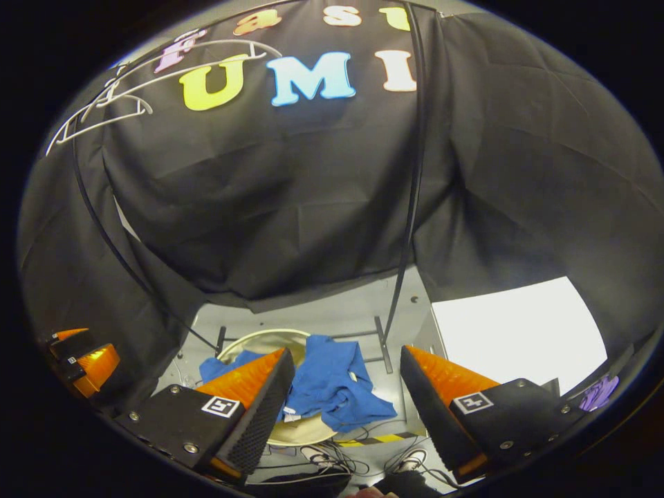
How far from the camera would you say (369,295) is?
4.077ft

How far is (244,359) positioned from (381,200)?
3.192 feet

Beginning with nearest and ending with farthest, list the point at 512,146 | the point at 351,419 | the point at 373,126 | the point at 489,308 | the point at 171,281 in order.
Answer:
the point at 351,419, the point at 489,308, the point at 512,146, the point at 373,126, the point at 171,281

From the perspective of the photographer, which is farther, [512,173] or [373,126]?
[373,126]

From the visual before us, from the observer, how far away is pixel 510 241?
2.247ft

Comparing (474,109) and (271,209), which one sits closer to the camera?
(474,109)

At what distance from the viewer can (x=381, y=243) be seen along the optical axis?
4.036 ft

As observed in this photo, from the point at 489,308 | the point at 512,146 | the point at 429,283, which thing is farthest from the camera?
the point at 429,283

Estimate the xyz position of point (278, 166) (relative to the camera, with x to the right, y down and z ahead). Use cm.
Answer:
(-23.8, -40.9, 89.3)

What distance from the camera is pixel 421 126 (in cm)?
33.1

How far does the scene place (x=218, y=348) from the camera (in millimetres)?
968

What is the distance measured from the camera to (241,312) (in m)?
1.196

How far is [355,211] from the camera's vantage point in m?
1.070

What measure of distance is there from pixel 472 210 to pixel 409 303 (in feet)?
2.187

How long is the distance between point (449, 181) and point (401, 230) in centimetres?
41.6

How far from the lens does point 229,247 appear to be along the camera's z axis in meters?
1.064

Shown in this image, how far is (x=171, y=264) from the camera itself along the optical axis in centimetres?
100.3

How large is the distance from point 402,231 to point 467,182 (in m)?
0.483

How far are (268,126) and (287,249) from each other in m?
0.682

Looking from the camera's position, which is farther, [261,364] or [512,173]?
[512,173]

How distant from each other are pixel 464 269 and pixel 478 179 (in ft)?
1.872

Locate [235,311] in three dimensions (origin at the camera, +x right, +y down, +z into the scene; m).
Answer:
(-0.584, 0.420, 1.199)

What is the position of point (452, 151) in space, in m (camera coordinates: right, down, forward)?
(0.589, -0.559, 0.894)
